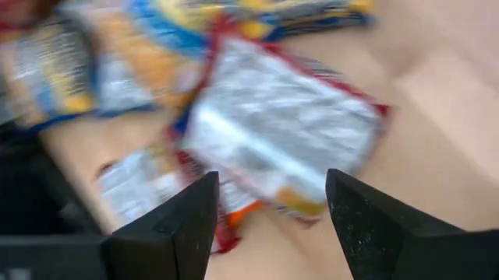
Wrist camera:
The estimated depth of the red-and-white packet near (x=281, y=140) from the camera is 193 mm.
Relative to the gripper, the red-and-white packet near (x=281, y=140) is on the right.
